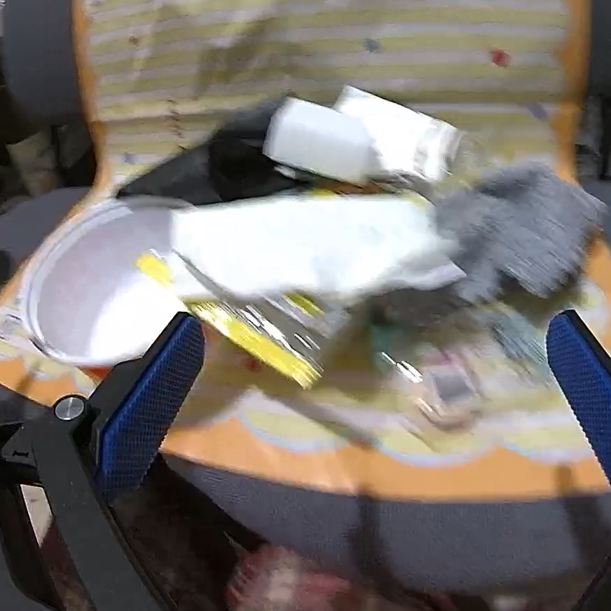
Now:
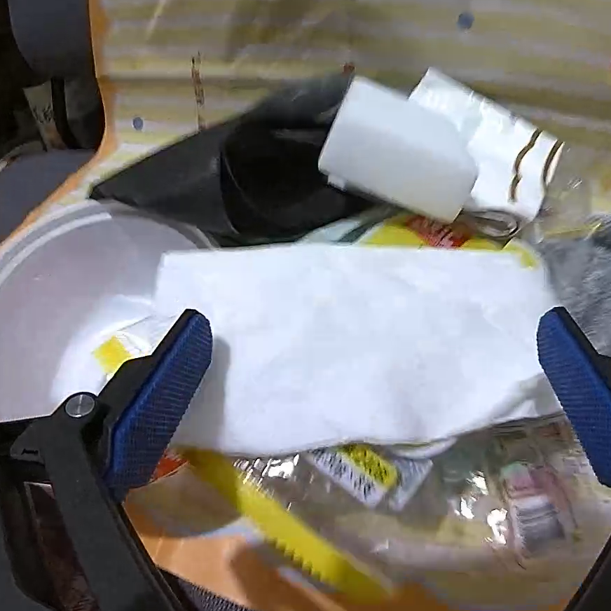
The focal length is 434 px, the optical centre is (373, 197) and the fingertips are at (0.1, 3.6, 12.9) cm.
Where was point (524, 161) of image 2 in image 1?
[426, 143]
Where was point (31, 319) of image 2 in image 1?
[74, 297]
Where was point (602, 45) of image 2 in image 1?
[482, 46]
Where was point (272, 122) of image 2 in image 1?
[237, 134]
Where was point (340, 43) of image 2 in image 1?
[283, 74]
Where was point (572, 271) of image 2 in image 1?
[464, 213]
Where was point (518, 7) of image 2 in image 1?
[412, 28]
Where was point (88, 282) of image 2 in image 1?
[114, 265]
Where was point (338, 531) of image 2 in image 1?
[302, 403]
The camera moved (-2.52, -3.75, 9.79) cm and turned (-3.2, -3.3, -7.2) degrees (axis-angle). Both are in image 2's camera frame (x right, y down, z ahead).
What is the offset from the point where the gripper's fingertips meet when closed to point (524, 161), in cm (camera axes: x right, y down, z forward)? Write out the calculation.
Match in image 1: (426, 143)
Lens distortion: too large to triangulate
Estimated depth ≈ 29.2 cm
Right of the camera ≈ 10.6 cm
Down from the camera ≈ -2.5 cm
Offset = (right, down, depth) − fingertips = (10.6, -2.5, 29.2) − (0.1, 3.6, 12.9) = (10.5, -6.1, 16.3) cm
Between the fingers? no
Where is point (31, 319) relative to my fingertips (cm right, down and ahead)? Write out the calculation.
Match in image 1: (74, 297)
Lens distortion: too large to triangulate
Estimated depth ≈ 17.3 cm
Right of the camera ≈ -18.5 cm
Down from the camera ≈ 6.6 cm
Offset = (right, down, depth) − fingertips = (-18.5, 6.6, 17.3) − (0.1, 3.6, 12.9) = (-18.6, 3.0, 4.4) cm
Between the fingers? no
